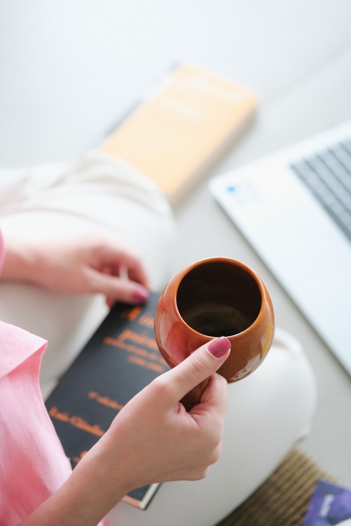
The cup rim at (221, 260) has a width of 0.056m.
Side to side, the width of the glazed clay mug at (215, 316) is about 0.076m.
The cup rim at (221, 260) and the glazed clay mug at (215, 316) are 0.053m apart.
